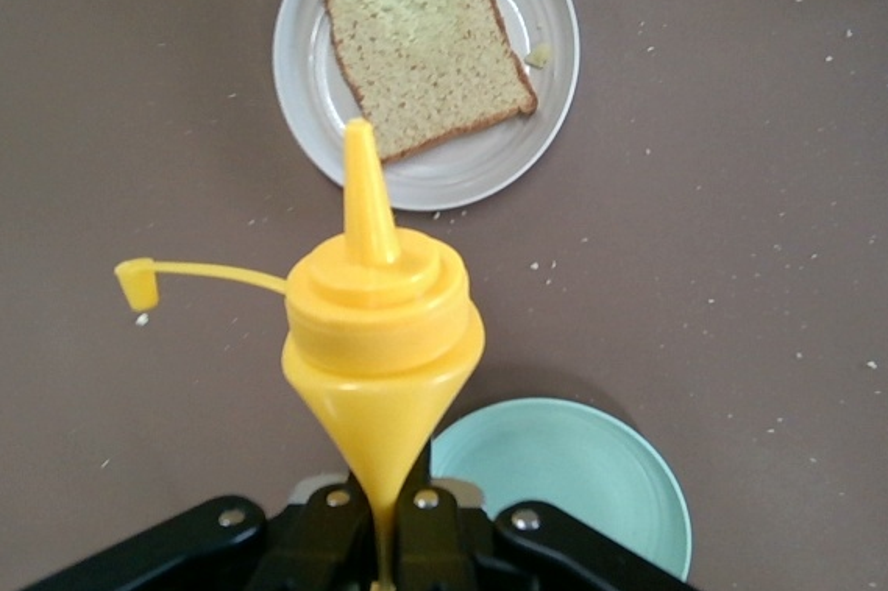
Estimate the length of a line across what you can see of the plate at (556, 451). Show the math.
Physical size ≈ 16.6 cm
Edge pixels: (447, 430), (687, 510)
Size in pixels = √((687 - 447)² + (510 - 430)²) = 253 px
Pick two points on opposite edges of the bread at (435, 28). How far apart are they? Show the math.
Physical size ≈ 10.8 cm
Edge pixels: (340, 68), (496, 3)
Size in pixels = √((496 - 340)² + (68 - 3)²) = 169 px
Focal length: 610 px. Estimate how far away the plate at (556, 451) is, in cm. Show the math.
Depth = focal length · physical size / size in pixels = 610 · 16.6 / 253 = 40.0 cm
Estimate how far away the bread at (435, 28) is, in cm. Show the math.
Depth = focal length · physical size / size in pixels = 610 · 10.8 / 169 = 39.0 cm
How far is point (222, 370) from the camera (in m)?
0.452
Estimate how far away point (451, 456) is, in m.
0.424
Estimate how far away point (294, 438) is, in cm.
45.1
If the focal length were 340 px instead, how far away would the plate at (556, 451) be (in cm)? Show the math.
Depth = focal length · physical size / size in pixels = 340 · 16.6 / 253 = 22.3 cm
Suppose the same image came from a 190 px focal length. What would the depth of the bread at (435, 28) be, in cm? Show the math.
Depth = focal length · physical size / size in pixels = 190 · 10.8 / 169 = 12.1 cm
